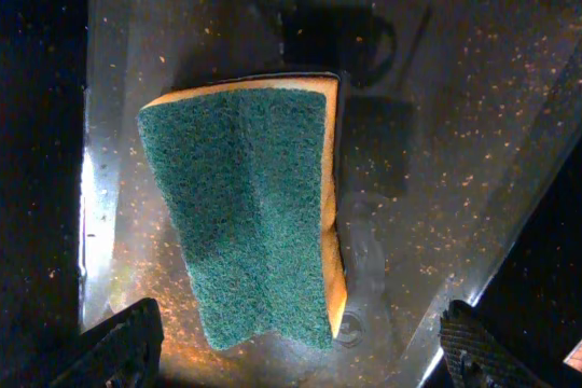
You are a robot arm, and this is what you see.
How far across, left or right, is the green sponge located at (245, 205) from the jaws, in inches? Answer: Estimate: 0.6 in to the left.
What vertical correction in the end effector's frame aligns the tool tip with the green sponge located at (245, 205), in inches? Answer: It's 0.9 in up.
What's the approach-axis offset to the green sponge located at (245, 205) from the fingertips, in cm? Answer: I'd say 2.5 cm.
